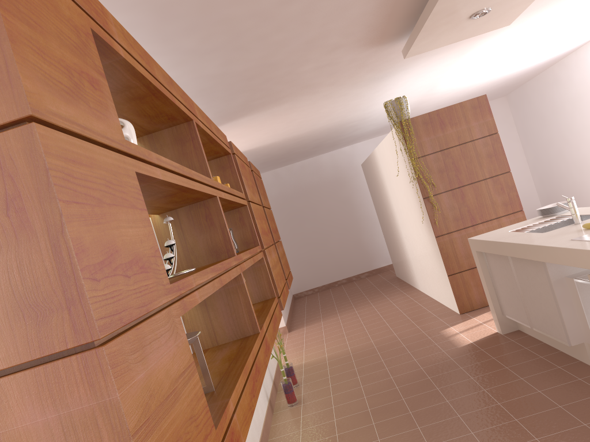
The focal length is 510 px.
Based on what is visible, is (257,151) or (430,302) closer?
(430,302)

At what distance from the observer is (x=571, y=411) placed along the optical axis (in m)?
2.58

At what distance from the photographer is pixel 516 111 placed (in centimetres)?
947

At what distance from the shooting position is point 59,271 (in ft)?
2.41

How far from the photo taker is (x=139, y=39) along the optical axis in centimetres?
269

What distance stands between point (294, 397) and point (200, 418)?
119 inches

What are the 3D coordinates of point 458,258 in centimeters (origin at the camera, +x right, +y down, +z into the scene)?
(161, 37, 503)

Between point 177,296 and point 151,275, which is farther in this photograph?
point 177,296

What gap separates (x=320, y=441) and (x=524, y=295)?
167 centimetres

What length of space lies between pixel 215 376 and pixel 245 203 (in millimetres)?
1639

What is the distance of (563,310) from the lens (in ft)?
9.89

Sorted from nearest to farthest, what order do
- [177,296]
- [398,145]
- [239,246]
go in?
[177,296] → [239,246] → [398,145]

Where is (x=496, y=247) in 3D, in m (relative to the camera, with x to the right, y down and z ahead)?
(1.41, 0.19, 3.57)

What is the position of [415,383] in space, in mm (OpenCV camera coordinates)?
(849, 1150, 3610)

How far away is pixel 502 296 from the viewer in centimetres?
392

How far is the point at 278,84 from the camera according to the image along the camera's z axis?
14.1 ft

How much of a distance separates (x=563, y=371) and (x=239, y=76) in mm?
2913

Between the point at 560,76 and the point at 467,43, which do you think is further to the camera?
the point at 560,76

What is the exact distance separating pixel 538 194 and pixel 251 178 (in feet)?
24.2

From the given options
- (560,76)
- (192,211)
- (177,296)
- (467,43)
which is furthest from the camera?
(560,76)

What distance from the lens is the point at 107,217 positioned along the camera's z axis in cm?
90

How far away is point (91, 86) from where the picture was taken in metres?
1.03

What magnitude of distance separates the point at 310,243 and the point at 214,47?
6.90m
